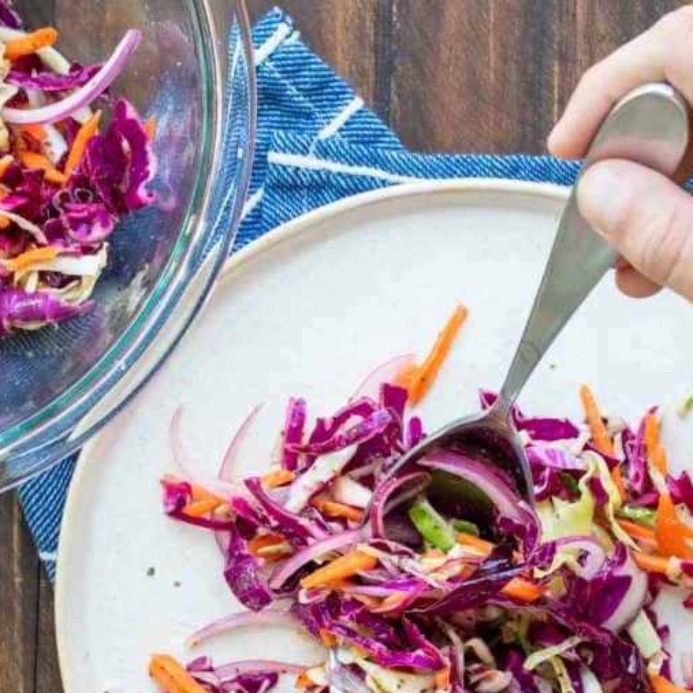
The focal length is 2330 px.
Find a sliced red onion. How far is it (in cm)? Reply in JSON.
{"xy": [82, 90], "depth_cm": 75.0}
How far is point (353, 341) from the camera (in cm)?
78.8
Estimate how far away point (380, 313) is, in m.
0.79
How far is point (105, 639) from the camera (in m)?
0.78
